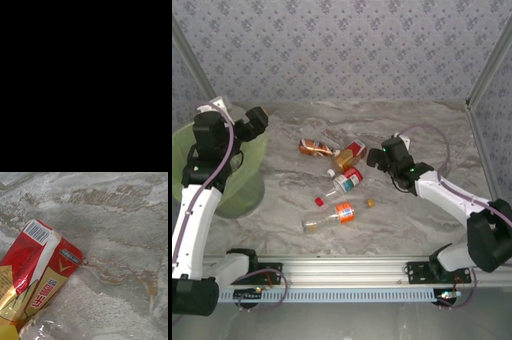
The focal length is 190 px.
Question: Should the TCP slide left or right to align with the red-and-gold bottle @ (25,277)?
Answer: left

Question: How far in the gripper's pointing direction does the red-and-gold bottle @ (25,277) lie beyond the fingertips? Answer in cm. Leave out the unit.
Answer: 10.0

